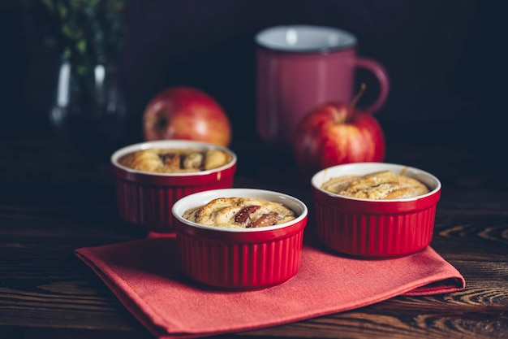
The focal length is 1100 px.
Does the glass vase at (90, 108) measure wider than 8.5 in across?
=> No
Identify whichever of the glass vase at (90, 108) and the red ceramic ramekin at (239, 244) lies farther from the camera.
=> The glass vase
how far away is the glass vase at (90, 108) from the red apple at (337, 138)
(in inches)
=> 9.1 in
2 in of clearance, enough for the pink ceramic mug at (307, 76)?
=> No
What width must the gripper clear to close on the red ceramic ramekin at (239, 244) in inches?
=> 3.3 in
